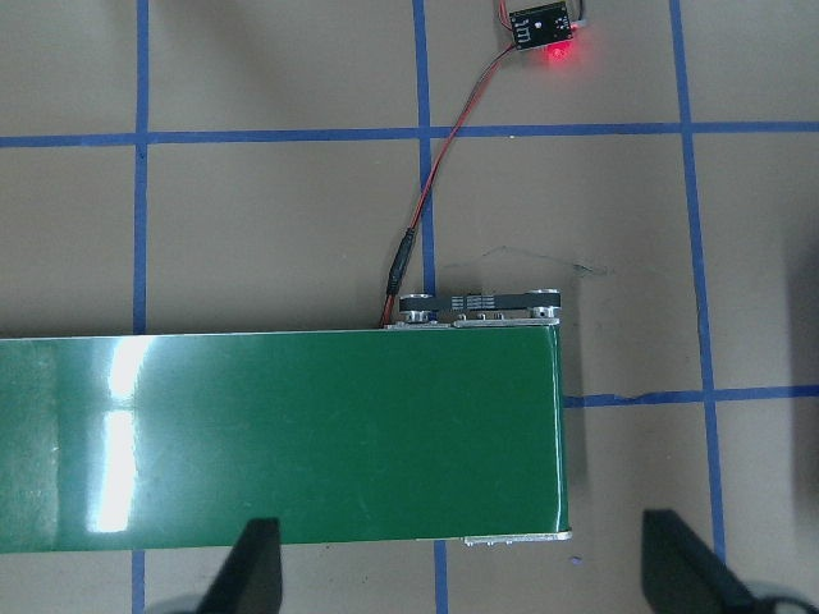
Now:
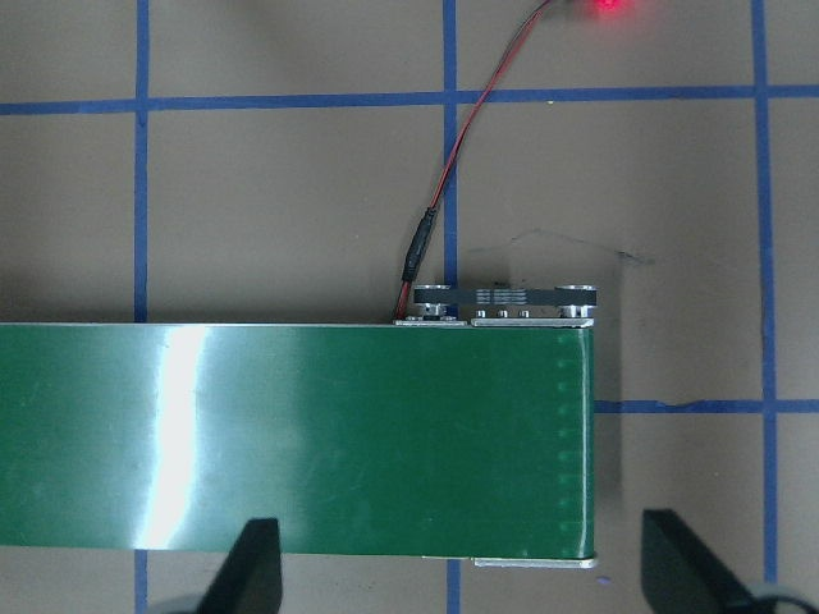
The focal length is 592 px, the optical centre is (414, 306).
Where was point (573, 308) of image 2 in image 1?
[541, 310]
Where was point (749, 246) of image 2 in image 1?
[684, 258]
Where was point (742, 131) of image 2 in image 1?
[673, 160]
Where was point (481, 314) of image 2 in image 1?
[462, 316]
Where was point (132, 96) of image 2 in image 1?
[132, 131]
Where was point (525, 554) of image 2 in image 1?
[510, 530]
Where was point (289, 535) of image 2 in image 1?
[289, 527]
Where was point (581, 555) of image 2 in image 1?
[558, 529]
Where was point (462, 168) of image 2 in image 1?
[436, 193]
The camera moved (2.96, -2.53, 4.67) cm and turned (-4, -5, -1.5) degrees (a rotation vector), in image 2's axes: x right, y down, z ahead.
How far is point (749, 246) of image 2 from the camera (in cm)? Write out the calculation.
Same point in image 1: (684, 258)
Lens distortion: small
With the camera's turn undone = (684, 258) rotated by (4, 5, 1.5) degrees = (753, 221)
Parallax in y = 221 − 246 = -25 px
Pixels from centre = 221 − 306 = -85 px
Depth = (focal length × move down − pixels from centre × move ahead) / parallax = (592 × (-2.53) − (-85) × 4.67) / (-25) = (-1497.76 − (-396.95)) / (-25) = -1100.81 / (-25) = 44.0 cm
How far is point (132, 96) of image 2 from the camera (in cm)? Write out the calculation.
Same point in image 1: (132, 131)
Lens distortion: small
With the camera's turn undone = (132, 131) rotated by (4, 5, 1.5) degrees = (192, 86)
Parallax in x = 192 − 132 = 60 px
Pixels from centre = 192 − 414 = -222 px
Depth = (focal length × move right − pixels from centre × move ahead) / parallax = (592 × 2.96 − (-222) × 4.67) / 60 = (1752.32 − (-1036.74)) / 60 = 2789.06 / 60 = 46.5 cm
